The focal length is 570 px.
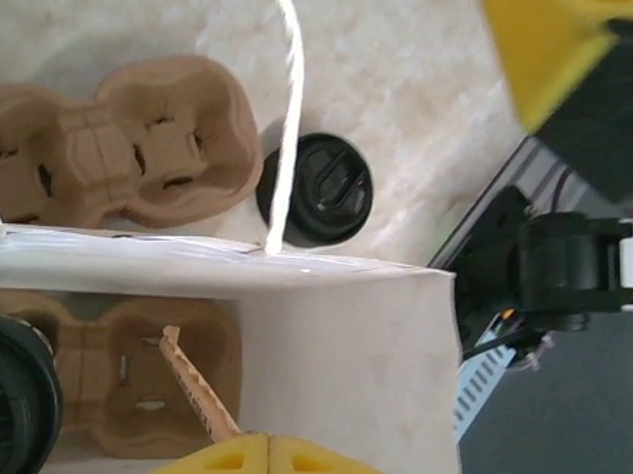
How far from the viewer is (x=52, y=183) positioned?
0.35 metres

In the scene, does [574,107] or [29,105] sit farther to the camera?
[29,105]

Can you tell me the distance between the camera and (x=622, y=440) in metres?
0.61

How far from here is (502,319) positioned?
54.0 cm

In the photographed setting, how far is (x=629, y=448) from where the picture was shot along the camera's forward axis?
2.027 ft

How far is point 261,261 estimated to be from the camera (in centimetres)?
19.0

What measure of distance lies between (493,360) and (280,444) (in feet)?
1.66

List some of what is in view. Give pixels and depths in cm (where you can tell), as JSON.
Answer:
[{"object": "paper bag", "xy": [368, 368], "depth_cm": 23.9}, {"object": "twisted tan strip", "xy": [195, 382]}, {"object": "loose black lid", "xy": [319, 188], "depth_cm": 44.1}, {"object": "moulded pulp carrier", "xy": [140, 381], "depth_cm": 39.3}, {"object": "looped white cord handle", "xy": [294, 78]}]

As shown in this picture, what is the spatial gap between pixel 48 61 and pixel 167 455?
0.960ft

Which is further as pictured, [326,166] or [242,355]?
[326,166]

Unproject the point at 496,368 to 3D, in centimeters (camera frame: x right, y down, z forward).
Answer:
(17.0, 12.5, 55.2)

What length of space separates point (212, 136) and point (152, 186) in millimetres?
55

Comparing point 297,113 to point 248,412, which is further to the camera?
point 248,412

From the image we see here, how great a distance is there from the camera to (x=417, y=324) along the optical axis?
0.701 ft

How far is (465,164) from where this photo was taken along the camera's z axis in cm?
56.2

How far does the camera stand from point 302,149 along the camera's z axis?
43.5 cm

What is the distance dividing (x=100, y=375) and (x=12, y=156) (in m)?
0.15

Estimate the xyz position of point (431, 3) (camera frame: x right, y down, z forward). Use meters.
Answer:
(0.111, -0.226, 0.568)
